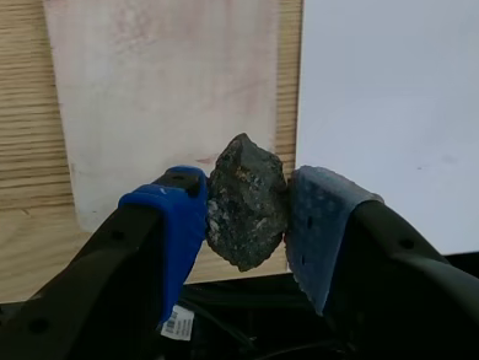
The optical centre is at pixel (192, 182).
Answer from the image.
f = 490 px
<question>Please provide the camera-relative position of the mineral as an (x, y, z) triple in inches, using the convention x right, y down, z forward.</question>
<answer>(0.6, 0.2, 5.0)</answer>
